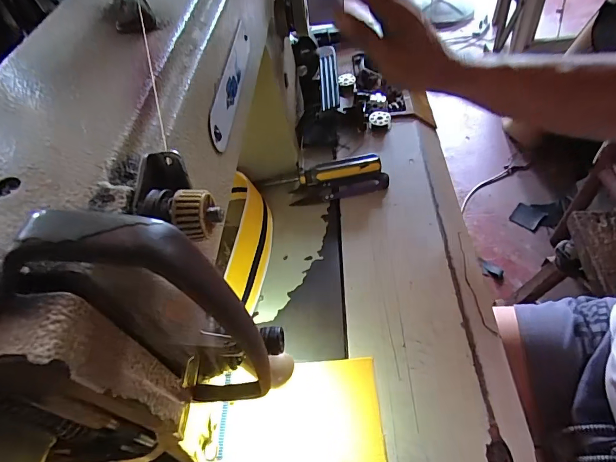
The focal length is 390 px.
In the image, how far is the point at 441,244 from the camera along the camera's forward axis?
34.3 cm

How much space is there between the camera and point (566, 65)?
0.358 meters

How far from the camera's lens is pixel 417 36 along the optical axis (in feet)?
1.106

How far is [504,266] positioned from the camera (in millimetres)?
1178

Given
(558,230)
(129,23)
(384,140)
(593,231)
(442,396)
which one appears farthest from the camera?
(558,230)

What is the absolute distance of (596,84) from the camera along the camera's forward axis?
0.358 metres

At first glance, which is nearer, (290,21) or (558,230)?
(290,21)

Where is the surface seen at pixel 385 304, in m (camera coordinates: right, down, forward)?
(0.065, 0.059, 0.311)

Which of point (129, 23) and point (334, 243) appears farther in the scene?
point (334, 243)

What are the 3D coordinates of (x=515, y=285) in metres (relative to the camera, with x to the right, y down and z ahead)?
(0.629, 0.165, 1.123)

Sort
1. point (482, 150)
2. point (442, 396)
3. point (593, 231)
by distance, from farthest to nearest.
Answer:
point (482, 150)
point (593, 231)
point (442, 396)

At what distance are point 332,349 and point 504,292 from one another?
39.87 inches

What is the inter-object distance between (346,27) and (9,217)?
0.992 ft

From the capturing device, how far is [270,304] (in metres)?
0.328

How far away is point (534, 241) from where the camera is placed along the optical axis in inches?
47.80

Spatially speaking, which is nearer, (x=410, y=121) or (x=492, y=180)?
(x=410, y=121)

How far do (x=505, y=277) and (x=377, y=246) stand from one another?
0.972 metres

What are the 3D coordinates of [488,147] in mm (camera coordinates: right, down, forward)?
(729, -335, 1510)

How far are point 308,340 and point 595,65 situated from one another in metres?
0.371

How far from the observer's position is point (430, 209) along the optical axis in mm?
367

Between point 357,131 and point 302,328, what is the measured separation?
0.250m

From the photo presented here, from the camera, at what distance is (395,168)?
1.368 feet

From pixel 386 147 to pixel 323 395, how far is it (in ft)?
0.918
